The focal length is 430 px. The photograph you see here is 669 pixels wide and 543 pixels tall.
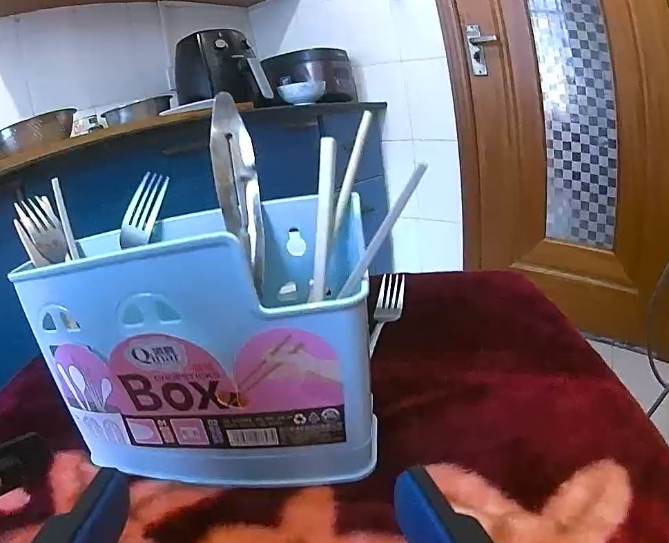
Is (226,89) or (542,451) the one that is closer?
(542,451)

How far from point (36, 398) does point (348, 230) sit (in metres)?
0.321

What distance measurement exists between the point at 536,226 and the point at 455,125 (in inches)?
17.27

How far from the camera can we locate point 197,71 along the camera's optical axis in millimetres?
1116

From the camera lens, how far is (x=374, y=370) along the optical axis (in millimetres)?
316

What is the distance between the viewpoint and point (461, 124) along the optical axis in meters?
1.380

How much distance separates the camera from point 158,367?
7.33 inches

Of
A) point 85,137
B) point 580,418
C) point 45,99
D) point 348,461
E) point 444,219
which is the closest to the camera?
point 348,461

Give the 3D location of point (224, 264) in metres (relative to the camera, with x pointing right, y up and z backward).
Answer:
(-0.045, 0.003, -0.171)

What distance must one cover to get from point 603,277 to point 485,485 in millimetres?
1386

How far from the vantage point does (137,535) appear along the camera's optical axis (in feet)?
0.555

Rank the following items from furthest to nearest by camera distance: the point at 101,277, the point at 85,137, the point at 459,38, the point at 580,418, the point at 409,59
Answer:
the point at 409,59 > the point at 459,38 > the point at 85,137 > the point at 580,418 > the point at 101,277

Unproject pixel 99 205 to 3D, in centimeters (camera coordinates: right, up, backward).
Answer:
(-40.8, 13.5, -67.0)

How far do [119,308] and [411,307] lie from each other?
0.290 metres

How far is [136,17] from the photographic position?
1.165 meters

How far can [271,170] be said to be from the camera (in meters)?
1.057

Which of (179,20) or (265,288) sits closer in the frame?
(265,288)

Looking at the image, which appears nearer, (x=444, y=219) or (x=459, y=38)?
(x=459, y=38)

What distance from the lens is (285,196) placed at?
1.113 m

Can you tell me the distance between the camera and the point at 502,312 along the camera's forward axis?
15.19 inches

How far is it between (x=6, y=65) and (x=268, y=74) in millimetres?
846

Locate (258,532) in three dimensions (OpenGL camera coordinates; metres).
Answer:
(-0.034, -0.126, -0.174)

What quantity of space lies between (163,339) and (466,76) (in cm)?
143.6
